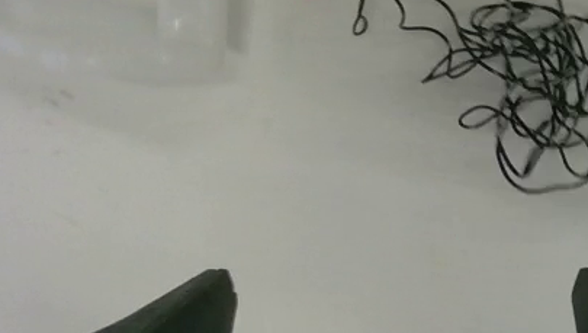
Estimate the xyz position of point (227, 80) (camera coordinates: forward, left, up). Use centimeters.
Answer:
(33.7, 3.2, 4.3)

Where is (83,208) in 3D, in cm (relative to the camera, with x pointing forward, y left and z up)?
(43.6, 13.3, -2.8)

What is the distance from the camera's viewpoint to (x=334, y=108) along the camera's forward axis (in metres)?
0.305

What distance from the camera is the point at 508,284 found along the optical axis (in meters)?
0.282

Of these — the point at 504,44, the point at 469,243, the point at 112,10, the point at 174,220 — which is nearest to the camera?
the point at 504,44

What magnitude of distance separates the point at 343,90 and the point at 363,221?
0.219 feet

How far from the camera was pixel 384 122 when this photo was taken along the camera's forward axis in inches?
11.54

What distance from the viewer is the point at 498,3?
0.247 metres

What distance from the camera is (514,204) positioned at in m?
0.268

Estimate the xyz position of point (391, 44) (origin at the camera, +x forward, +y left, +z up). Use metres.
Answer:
(0.279, -0.044, 0.054)

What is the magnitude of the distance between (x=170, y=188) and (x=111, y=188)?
5.0 cm

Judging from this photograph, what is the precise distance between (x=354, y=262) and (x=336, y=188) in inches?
1.62

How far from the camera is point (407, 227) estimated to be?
0.995 ft

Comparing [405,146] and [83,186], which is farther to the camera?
[83,186]

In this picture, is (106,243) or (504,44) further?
(106,243)

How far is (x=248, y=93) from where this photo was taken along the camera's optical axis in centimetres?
33.1

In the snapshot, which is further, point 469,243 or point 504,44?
point 469,243

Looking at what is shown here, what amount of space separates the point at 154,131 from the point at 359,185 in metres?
0.131

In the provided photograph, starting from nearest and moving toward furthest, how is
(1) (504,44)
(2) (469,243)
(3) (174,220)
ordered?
(1) (504,44)
(2) (469,243)
(3) (174,220)

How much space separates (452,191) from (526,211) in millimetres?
36

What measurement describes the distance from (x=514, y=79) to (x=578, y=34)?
0.103ft

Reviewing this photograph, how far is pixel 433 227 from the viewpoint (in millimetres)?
295

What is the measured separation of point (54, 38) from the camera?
0.293m
